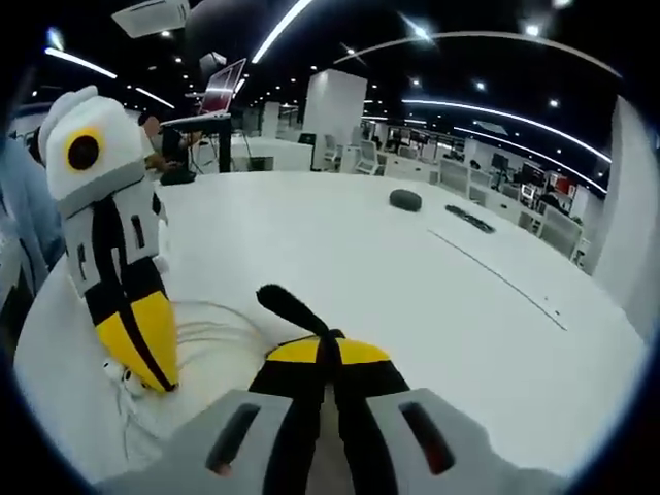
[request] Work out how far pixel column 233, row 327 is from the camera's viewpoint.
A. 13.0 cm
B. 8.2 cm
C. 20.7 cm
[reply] A
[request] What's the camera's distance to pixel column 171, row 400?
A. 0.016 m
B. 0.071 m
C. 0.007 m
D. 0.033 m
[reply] B
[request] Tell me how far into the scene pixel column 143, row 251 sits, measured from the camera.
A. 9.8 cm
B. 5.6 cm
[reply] A
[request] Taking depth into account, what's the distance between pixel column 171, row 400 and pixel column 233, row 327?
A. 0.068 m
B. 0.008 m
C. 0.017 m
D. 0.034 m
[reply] A
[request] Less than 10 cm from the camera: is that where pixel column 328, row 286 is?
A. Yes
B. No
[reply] B
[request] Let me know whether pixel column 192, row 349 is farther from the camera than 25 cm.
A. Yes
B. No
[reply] B
